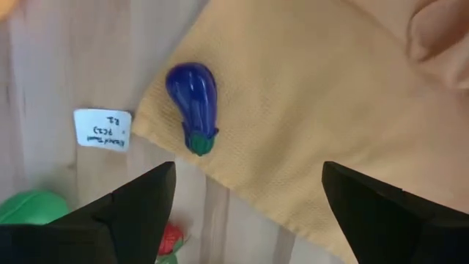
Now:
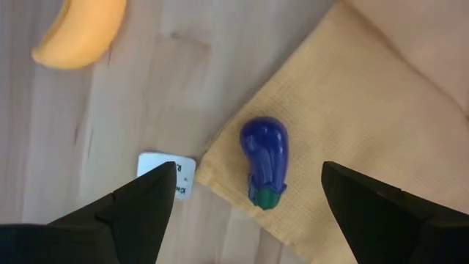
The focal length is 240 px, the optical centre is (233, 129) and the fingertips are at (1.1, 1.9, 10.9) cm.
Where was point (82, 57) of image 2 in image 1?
out of view
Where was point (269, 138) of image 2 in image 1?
[194, 84]
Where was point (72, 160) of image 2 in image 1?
[10, 121]
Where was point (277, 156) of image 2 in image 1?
[204, 101]
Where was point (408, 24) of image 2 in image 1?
out of view
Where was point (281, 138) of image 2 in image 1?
[204, 83]
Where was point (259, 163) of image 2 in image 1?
[187, 109]
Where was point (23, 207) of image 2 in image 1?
out of view
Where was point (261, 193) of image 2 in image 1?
[194, 139]
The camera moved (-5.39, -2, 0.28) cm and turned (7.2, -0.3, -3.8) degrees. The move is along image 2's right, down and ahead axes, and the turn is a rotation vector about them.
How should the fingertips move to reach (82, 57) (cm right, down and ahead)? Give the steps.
Match in image 1: out of view, so can't triangulate
Estimated depth: about 17.3 cm
Right of the camera: about -11.1 cm
Down from the camera: about -5.3 cm
Offset = (right, down, depth) - fingertips = (-11.1, -5.3, 17.3) - (1.1, 1.9, 10.9) = (-12.2, -7.2, 6.4) cm
If I closed now, would that point be between the fingertips? no
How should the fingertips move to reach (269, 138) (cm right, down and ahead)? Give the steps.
Match in image 1: (194, 84)
Lens distortion: small
With the camera's turn undone = (194, 84) rotated by (-7.2, 0.3, 3.8) degrees = (198, 112)
Disparity in x = 198 - 269 = -71 px
Pixels from centre = 198 - 233 = -35 px
Depth = (focal length * move right - pixels from centre * move ahead) / disparity = (240 * (-5.39) - (-35) * 0.28) / (-71) = (-1293.6 - (-9.8)) / (-71) = -1283.8 / (-71) = 18.1 cm
Right of the camera = (x - centre x) * depth / focal length = (269 - 233) * 18.1 / 240 = 2.7 cm
Down from the camera = (y - centre y) * depth / focal length = (138 - 129) * 18.1 / 240 = 0.7 cm
Offset = (right, down, depth) - fingertips = (2.7, 0.7, 18.1) - (1.1, 1.9, 10.9) = (1.6, -1.2, 7.2) cm
If I closed now, would that point be between the fingertips? no
